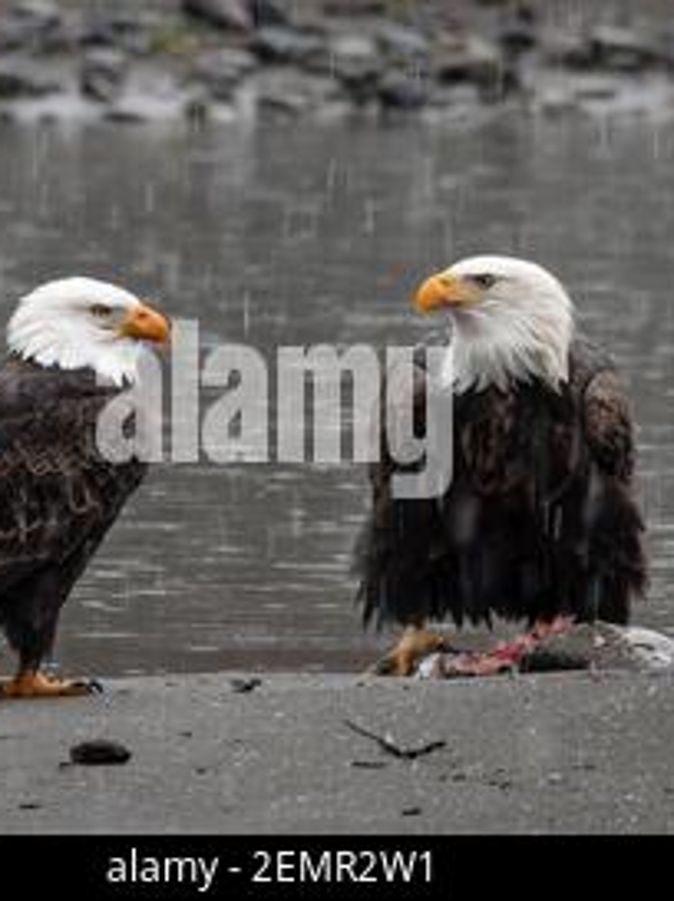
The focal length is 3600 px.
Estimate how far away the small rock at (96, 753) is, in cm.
852.3
